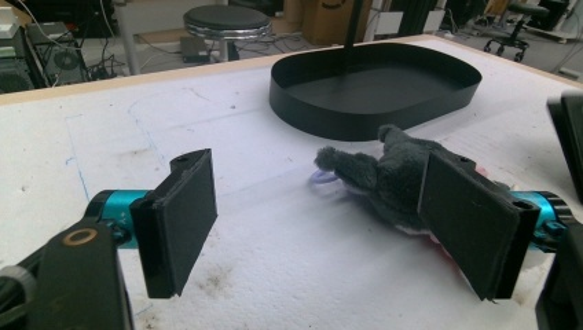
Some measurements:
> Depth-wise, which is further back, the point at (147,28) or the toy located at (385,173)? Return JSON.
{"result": "point at (147,28)"}
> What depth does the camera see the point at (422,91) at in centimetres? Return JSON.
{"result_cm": 39.5}
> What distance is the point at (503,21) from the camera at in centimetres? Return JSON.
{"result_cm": 339.7}
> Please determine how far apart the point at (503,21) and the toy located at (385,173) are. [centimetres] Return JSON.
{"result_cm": 432.8}
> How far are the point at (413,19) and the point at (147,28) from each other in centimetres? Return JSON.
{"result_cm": 139.5}
